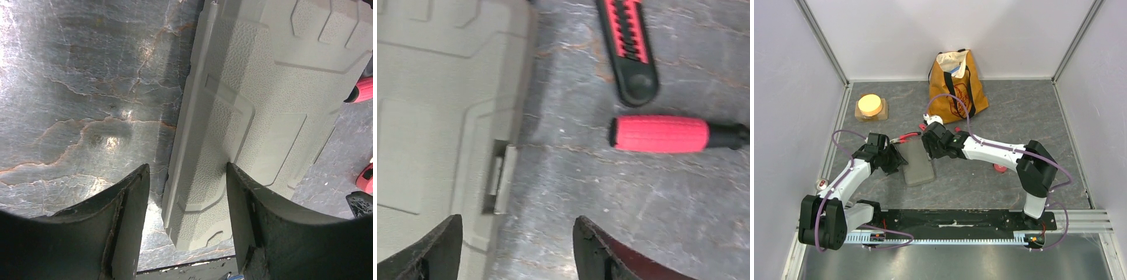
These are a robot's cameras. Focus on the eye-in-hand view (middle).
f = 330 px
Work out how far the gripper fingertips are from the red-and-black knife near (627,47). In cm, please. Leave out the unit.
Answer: 12.4
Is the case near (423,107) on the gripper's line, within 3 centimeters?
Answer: No.
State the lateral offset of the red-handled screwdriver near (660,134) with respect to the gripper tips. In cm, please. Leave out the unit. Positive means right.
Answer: 8.5
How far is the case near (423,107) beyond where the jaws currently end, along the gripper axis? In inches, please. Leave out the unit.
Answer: 2.7
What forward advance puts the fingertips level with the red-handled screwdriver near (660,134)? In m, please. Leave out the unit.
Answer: 0.062
